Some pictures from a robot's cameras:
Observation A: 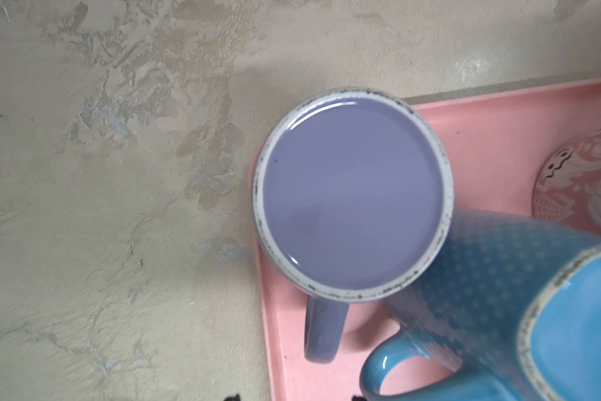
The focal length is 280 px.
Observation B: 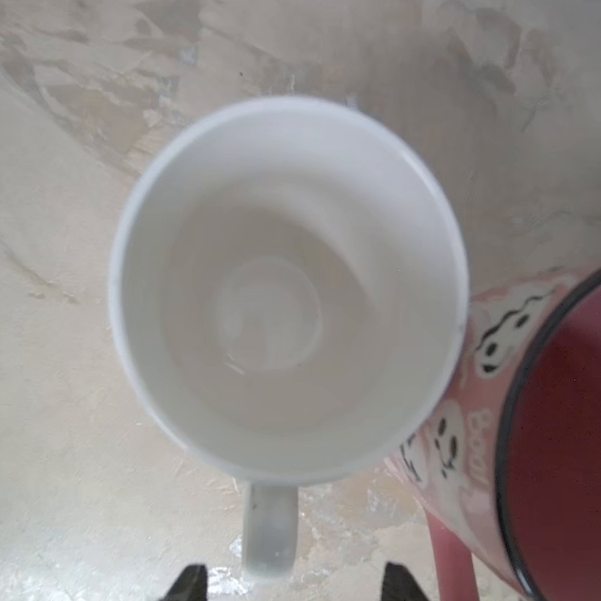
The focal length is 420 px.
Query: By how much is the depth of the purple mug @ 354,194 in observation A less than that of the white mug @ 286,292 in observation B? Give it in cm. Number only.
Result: 8
